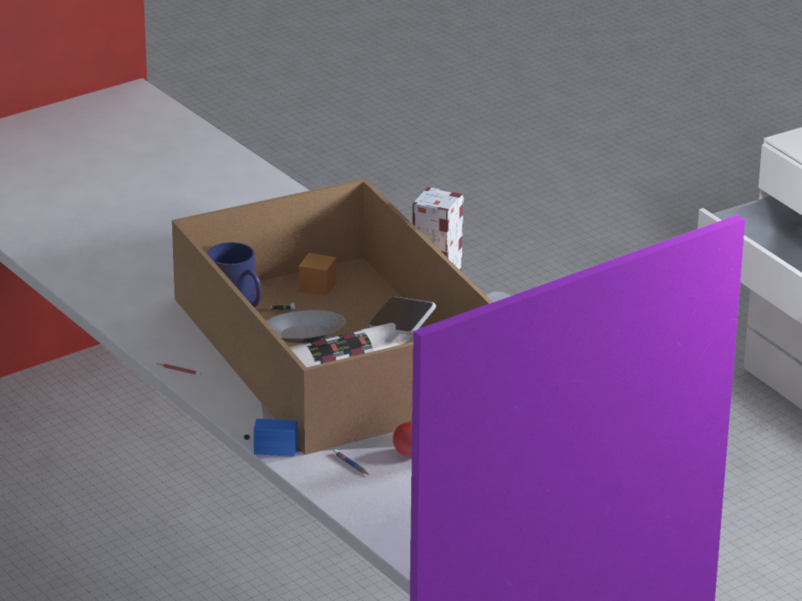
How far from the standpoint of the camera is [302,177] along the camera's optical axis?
711.7cm

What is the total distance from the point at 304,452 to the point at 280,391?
122 mm

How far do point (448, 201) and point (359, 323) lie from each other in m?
0.281

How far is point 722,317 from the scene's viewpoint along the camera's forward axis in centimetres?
464.6

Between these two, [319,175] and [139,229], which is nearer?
[139,229]

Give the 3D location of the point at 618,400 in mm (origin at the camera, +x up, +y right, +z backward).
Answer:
(-163, 356, -4575)

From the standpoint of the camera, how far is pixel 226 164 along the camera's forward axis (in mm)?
5783

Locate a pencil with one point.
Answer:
(350, 462)

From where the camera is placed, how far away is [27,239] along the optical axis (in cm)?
549.6

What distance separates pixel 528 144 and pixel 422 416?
3.048 meters

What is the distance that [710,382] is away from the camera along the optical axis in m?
4.698

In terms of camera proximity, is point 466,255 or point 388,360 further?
point 466,255

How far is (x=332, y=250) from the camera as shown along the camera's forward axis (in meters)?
5.397

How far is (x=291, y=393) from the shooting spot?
4822 mm

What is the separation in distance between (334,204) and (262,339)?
20.85 inches

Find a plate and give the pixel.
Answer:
(306, 325)

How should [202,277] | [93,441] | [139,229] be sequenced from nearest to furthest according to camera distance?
[202,277]
[139,229]
[93,441]

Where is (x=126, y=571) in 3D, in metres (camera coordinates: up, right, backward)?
(-0.544, -0.551, -5.611)

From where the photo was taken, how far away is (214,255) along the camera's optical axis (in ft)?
17.198
